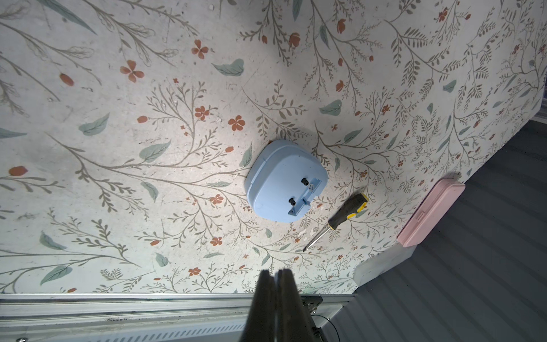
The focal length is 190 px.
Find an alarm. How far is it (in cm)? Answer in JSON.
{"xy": [286, 180], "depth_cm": 21.5}
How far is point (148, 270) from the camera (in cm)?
25.5
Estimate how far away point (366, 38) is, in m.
0.209
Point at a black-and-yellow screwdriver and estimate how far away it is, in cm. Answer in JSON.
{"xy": [340, 217], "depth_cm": 34.9}
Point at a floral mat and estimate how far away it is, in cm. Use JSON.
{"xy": [148, 148], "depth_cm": 18.0}
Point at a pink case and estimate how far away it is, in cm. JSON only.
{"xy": [430, 213], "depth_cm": 47.4}
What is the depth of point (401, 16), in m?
0.210
